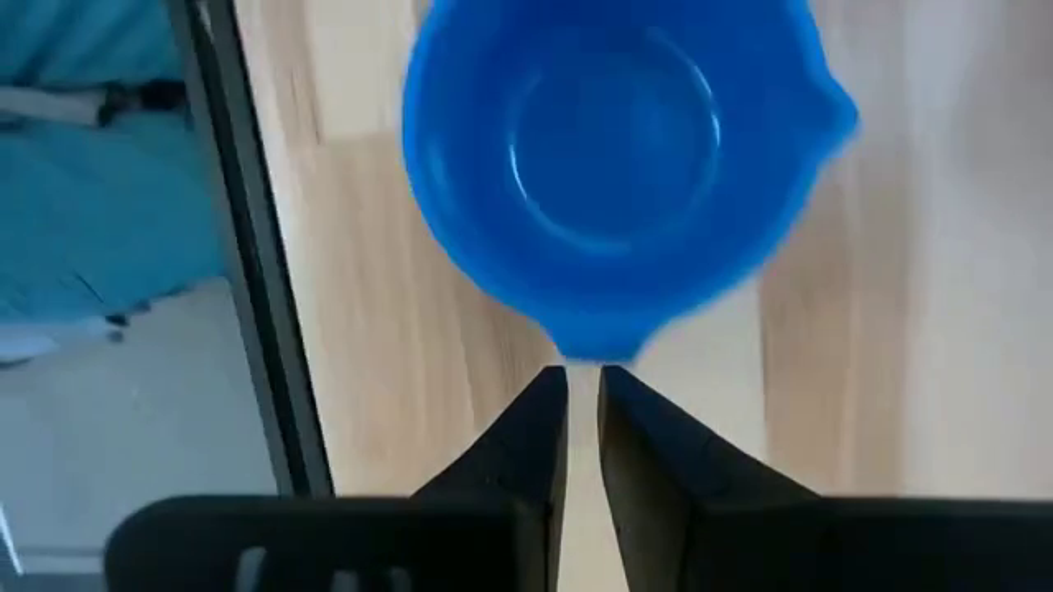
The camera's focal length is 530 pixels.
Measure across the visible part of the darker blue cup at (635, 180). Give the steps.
Physical span: about 7.8 cm
Endpoints: (412, 180), (813, 180)
Span in the image = 813 - 412 = 401 px
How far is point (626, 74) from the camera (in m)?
0.135
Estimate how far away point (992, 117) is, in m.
0.128
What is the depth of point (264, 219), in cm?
16.4
